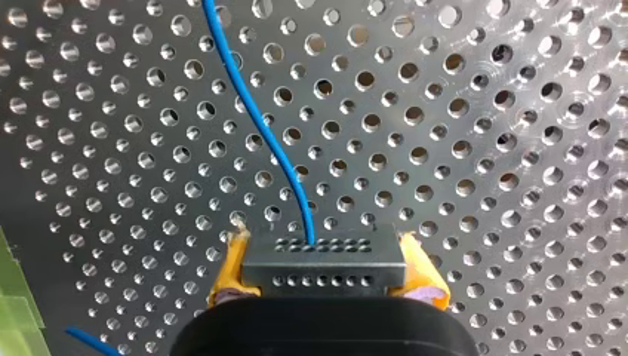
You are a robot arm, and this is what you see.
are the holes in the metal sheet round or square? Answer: they're round.
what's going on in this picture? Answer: a blue cable runs across a shiny metal sheet full of holes, down to a grey block with yellow-orange pieces on either side and a rounded black part in front.
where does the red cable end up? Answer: the cable is actually blue, and it runs down to the grey block near the bottom.
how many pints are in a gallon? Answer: 8 pints
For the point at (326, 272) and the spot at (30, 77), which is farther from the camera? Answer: the spot at (30, 77)
